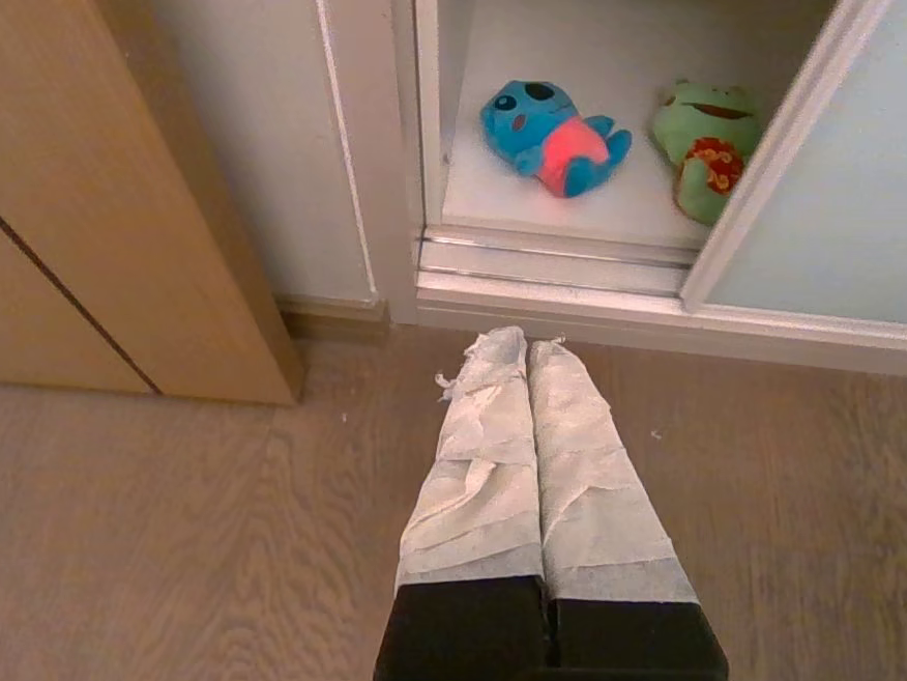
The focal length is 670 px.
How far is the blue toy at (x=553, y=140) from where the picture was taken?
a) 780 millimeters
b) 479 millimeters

a

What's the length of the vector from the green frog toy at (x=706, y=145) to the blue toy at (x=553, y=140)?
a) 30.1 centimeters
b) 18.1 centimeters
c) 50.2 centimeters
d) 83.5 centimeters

b

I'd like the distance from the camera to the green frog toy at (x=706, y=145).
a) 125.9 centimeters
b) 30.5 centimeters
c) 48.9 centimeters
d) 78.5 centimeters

d

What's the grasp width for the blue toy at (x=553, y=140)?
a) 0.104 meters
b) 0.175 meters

a

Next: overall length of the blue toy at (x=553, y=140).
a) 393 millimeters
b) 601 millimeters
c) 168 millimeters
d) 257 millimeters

c

